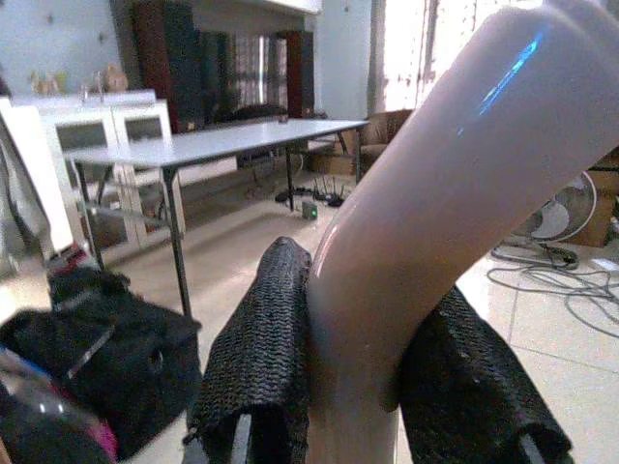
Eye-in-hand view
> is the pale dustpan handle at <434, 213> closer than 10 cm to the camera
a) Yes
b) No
a
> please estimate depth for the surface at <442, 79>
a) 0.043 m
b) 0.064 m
b
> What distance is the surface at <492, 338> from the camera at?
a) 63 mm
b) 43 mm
a
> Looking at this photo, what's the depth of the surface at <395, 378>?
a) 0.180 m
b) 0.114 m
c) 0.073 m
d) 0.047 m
c
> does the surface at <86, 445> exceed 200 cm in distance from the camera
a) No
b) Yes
a
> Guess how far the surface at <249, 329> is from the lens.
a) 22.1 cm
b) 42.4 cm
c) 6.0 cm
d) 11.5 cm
c
